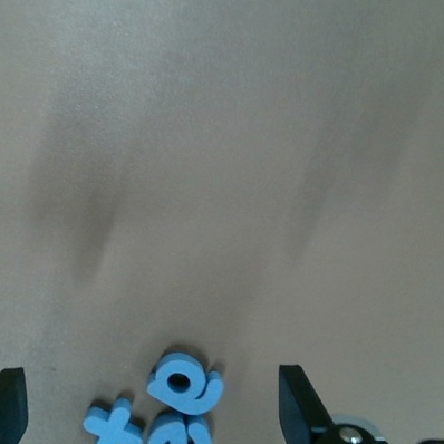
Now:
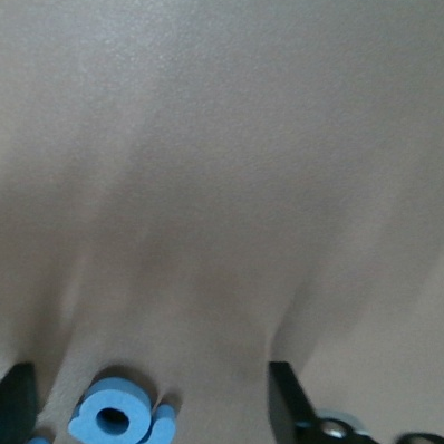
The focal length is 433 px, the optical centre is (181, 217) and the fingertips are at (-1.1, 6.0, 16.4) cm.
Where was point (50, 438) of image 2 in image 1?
[131, 398]
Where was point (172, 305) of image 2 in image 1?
[210, 286]
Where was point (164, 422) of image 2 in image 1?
[215, 382]
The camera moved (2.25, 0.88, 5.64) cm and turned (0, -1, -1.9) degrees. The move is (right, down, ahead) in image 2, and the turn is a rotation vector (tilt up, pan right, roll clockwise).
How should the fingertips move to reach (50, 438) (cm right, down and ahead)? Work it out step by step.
In image 1: (131, 398)
Lens distortion: small
With the camera's turn undone = (131, 398) rotated by (0, 1, 1.9) degrees = (133, 396)
Disparity in x = 133 - 50 = 83 px
Pixels from centre = 133 - 181 = -48 px
Depth = (focal length * move right - pixels from centre * move ahead) / disparity = (433 * 2.25 - (-48) * 5.64) / 83 = (974.25 - (-270.72)) / 83 = 1244.97 / 83 = 15.0 cm
Right of the camera = (x - centre x) * depth / focal length = (50 - 181) * 15.0 / 433 = -4.5 cm
Down from the camera = (y - centre y) * depth / focal length = (438 - 217) * 15.0 / 433 = 7.7 cm
Offset = (right, down, depth) - fingertips = (-4.5, 7.7, 15.0) - (-1.1, 6.0, 16.4) = (-3.4, 1.7, -1.4) cm
Between the fingers? maybe
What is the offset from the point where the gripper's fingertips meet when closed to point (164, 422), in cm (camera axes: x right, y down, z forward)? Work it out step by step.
In image 1: (215, 382)
Lens distortion: small
With the camera's turn undone = (215, 382) rotated by (0, 1, 1.9) degrees = (217, 383)
Disparity in x = 217 - 164 = 53 px
Pixels from centre = 217 - 181 = 36 px
Depth = (focal length * move right - pixels from centre * move ahead) / disparity = (433 * 2.25 - 36 * 5.64) / 53 = (974.25 - 203.04) / 53 = 771.21 / 53 = 14.6 cm
Right of the camera = (x - centre x) * depth / focal length = (164 - 181) * 14.6 / 433 = -0.6 cm
Down from the camera = (y - centre y) * depth / focal length = (422 - 217) * 14.6 / 433 = 6.9 cm
Offset = (right, down, depth) - fingertips = (-0.6, 6.9, 14.6) - (-1.1, 6.0, 16.4) = (0.5, 0.9, -1.8) cm
Between the fingers? yes
